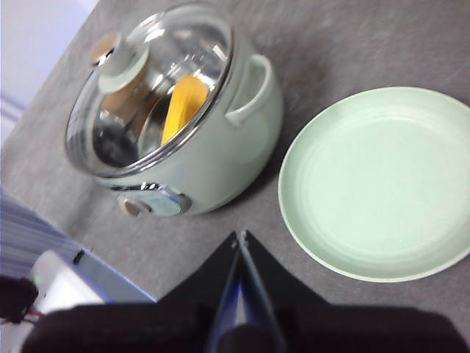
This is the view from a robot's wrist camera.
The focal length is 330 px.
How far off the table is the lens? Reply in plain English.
The camera is 332 millimetres above the table.

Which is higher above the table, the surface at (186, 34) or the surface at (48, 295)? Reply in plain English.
Of the surface at (186, 34) and the surface at (48, 295), the surface at (186, 34) is higher.

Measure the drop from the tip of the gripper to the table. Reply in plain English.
The tool tip's height over the table is 219 millimetres.

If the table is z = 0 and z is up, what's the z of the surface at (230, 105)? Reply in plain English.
Measured up from the table, the surface at (230, 105) is at 122 millimetres.

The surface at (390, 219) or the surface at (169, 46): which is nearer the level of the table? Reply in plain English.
Of the surface at (390, 219) and the surface at (169, 46), the surface at (390, 219) is lower.

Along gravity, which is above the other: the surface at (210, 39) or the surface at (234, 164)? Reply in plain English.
Of the surface at (210, 39) and the surface at (234, 164), the surface at (210, 39) is higher.

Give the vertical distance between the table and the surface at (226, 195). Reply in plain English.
The surface at (226, 195) is 40 millimetres above the table.

